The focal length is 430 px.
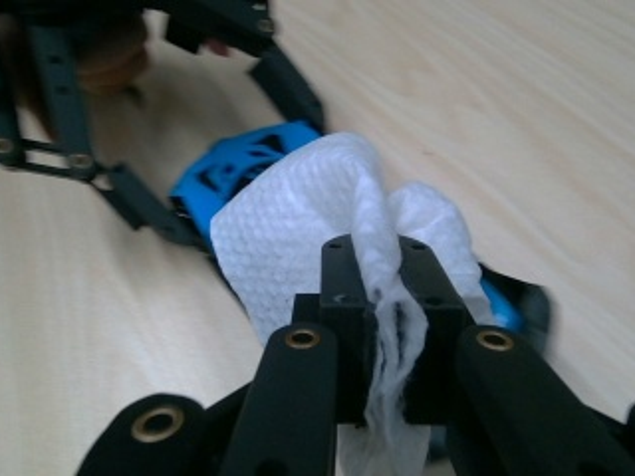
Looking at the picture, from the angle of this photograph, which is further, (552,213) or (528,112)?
(528,112)

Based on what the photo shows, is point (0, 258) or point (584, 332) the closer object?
point (584, 332)

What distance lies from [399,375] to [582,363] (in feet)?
0.33

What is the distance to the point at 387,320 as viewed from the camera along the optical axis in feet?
0.23

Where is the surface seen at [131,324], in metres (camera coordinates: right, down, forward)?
(-0.069, 0.032, 0.161)

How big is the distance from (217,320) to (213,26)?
0.11 m

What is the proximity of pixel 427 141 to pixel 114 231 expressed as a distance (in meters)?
0.14

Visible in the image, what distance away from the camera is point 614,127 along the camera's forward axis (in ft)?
0.63

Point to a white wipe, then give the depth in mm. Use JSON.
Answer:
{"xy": [306, 238], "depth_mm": 94}

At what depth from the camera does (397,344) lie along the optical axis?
71mm

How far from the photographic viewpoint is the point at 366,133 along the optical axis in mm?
204

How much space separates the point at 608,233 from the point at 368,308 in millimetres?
137

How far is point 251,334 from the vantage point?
154 millimetres

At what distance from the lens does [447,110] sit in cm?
20.8

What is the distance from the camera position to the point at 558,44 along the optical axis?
0.23m

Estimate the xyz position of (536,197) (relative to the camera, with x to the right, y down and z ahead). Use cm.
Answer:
(9.0, -1.7, 17.4)

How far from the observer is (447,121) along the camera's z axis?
203mm

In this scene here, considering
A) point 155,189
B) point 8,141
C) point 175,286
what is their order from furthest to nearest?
1. point 155,189
2. point 175,286
3. point 8,141
